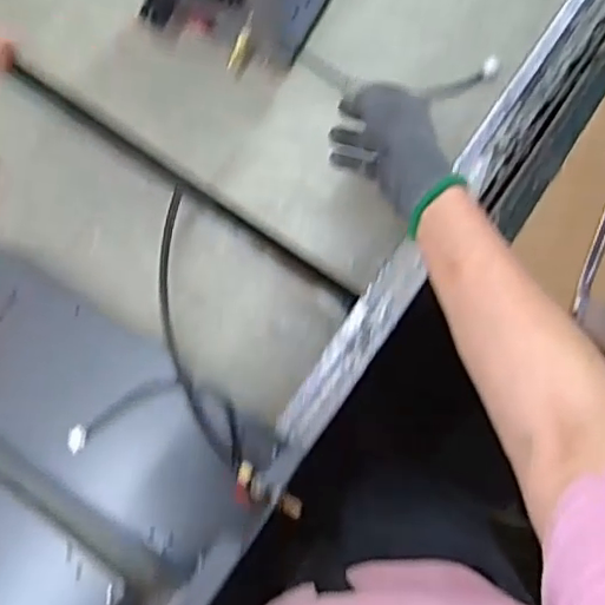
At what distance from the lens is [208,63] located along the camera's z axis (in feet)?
2.274

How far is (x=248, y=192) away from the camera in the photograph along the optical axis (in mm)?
675

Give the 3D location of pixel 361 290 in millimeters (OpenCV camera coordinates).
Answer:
(58, -12, 663)

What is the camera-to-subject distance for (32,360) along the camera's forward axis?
0.654 metres

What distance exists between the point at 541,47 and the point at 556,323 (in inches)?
16.47

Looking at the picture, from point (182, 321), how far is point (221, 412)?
9.3 centimetres

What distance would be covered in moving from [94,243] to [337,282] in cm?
23.5

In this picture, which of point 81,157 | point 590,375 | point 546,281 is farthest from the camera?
point 81,157

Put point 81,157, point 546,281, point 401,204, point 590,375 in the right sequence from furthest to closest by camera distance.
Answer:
point 81,157
point 546,281
point 401,204
point 590,375

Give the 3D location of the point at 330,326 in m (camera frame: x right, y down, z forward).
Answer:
(0.029, 0.022, 0.664)

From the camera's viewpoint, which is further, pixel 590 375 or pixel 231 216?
pixel 231 216

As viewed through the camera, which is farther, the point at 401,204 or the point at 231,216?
the point at 231,216

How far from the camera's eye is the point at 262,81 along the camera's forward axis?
0.685m

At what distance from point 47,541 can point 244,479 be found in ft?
0.612

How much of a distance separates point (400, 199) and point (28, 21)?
17.83 inches

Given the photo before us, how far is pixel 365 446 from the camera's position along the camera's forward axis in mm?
623

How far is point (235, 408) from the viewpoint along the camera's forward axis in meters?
0.642

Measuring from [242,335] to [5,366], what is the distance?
0.216 metres

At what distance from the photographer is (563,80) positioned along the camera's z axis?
0.678 m

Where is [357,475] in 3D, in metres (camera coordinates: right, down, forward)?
(0.051, 0.155, 0.615)

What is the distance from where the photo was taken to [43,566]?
2.107 feet

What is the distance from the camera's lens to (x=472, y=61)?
0.684 metres
